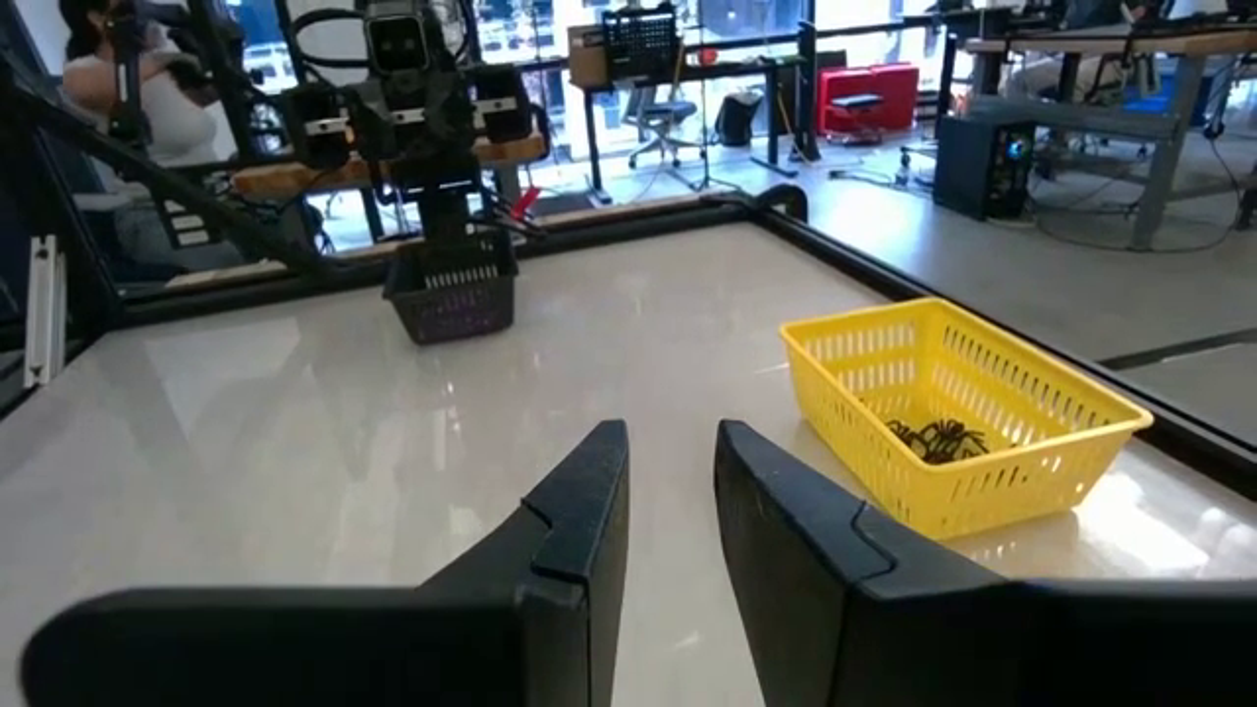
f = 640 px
larger camera distance the black basket seen at <438, 321> or the yellow basket seen at <906, 362> = the black basket
the black basket seen at <438, 321>–the yellow basket seen at <906, 362> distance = 14.8 in
grip width for the black basket seen at <438, 321> = 4.1 in
